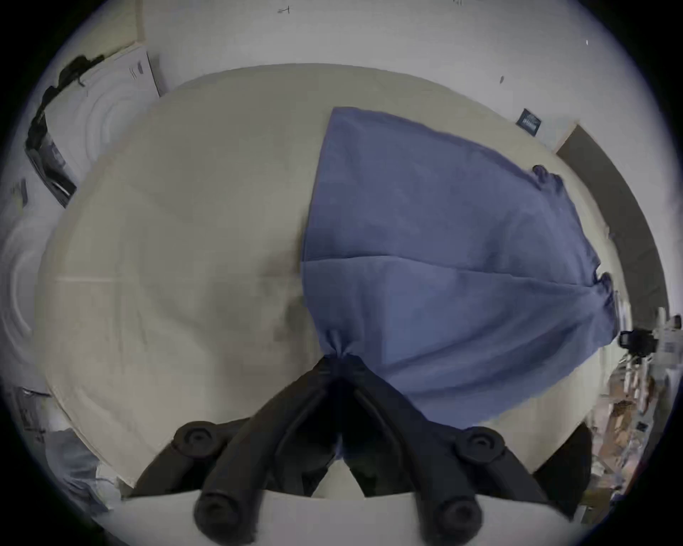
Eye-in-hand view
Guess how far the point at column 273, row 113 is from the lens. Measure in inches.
Approx. 9.9 in.
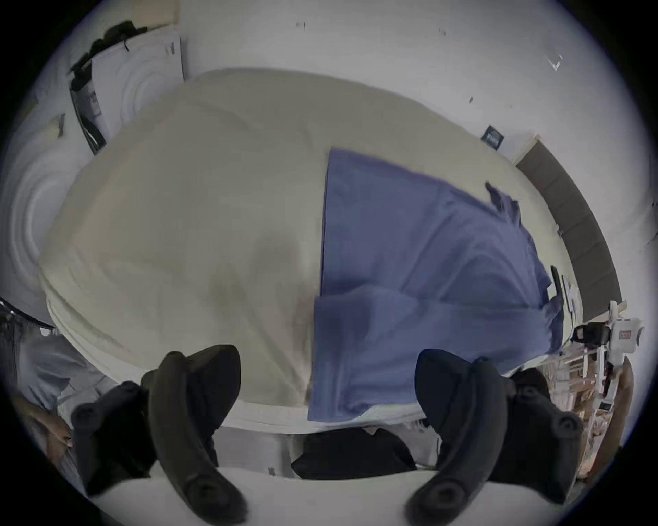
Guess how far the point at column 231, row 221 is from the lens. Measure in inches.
Approx. 8.4 in.
